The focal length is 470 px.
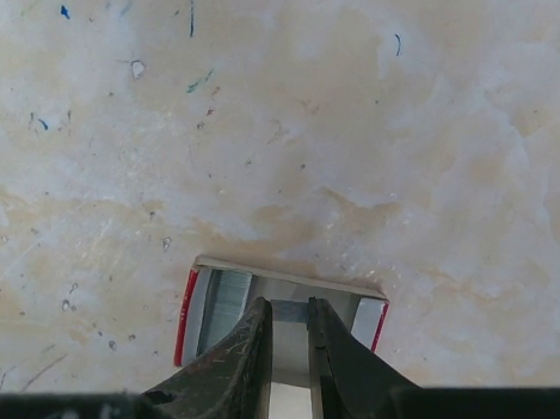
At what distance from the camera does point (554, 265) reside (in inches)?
6.57

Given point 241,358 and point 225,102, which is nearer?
point 241,358

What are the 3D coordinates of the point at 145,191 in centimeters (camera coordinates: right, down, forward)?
(-4.4, -0.6, 15.8)

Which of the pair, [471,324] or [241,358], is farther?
[471,324]

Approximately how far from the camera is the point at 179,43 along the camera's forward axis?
151mm

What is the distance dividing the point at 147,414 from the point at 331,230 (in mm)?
130

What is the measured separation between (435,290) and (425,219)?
27 millimetres

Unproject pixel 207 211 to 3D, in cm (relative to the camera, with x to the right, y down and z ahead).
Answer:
(-2.4, 0.1, 16.0)

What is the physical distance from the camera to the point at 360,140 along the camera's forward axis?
6.21 inches

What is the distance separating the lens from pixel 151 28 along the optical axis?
0.150 metres

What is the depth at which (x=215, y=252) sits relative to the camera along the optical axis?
162mm

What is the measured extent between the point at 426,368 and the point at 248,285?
75mm

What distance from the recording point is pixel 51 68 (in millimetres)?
151

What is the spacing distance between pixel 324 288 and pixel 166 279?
0.180 ft

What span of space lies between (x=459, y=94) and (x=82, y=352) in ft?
0.518

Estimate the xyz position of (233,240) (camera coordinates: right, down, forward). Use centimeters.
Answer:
(-1.6, 1.1, 16.1)

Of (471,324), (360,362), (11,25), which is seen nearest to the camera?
(360,362)

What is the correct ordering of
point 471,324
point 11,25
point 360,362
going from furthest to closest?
point 471,324
point 11,25
point 360,362

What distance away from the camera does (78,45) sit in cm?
15.0

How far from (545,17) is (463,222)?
0.237ft

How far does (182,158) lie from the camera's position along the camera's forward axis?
0.157 metres

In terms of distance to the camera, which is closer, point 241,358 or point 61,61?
point 241,358

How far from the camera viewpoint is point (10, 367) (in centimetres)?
16.6
